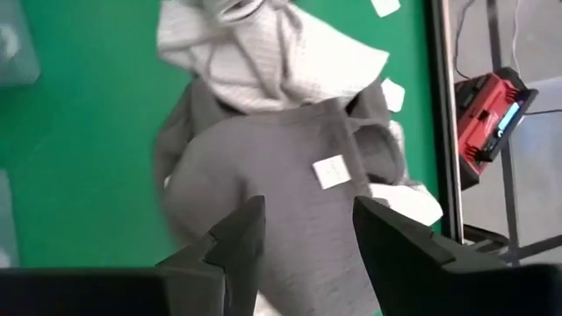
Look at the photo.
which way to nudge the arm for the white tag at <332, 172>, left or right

Right.

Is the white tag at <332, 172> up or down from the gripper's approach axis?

Down.

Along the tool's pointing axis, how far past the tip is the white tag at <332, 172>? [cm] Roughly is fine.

Approximately 15 centimetres.

